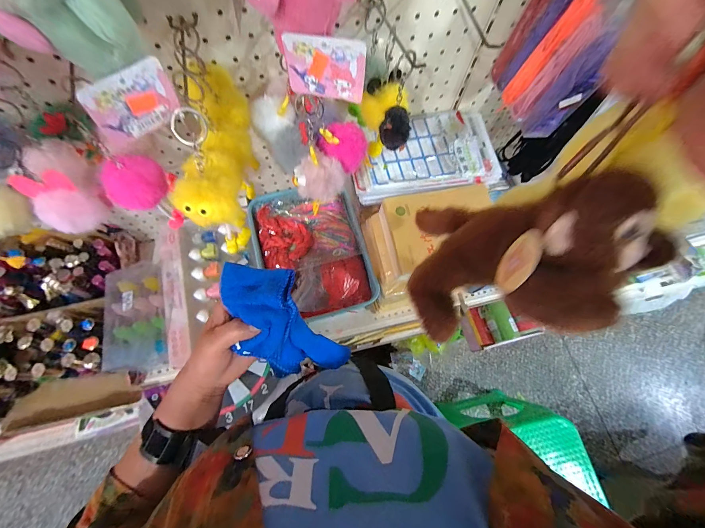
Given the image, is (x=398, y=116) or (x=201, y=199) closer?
(x=201, y=199)

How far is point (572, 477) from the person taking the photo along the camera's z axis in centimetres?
82.3

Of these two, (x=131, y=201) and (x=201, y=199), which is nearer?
(x=201, y=199)

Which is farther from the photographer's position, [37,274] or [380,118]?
[37,274]

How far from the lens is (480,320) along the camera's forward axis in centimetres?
79.4

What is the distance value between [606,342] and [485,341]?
995 millimetres

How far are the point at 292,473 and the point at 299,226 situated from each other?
0.43 m

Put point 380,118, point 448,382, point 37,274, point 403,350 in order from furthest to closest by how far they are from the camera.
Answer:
point 448,382 → point 403,350 → point 37,274 → point 380,118

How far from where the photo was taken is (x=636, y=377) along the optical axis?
4.301ft

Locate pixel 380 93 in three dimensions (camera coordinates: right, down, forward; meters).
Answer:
(0.033, -0.199, 0.347)

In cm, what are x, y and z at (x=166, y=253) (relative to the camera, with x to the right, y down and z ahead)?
(-34.0, -1.9, 54.5)

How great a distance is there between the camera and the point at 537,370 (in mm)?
1325

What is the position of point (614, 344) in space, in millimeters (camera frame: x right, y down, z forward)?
(1181, 363, 1347)

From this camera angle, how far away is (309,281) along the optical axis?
54.8 centimetres

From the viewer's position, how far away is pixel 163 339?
0.48 meters

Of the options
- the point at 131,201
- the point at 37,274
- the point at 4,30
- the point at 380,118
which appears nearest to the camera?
the point at 4,30

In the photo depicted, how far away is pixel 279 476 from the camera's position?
23.5 cm

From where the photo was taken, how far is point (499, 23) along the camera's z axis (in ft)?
1.30

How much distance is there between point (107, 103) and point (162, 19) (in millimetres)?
158

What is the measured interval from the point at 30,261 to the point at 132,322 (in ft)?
0.82

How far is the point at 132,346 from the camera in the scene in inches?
18.95

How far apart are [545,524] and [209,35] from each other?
19.89 inches

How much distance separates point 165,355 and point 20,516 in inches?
50.89
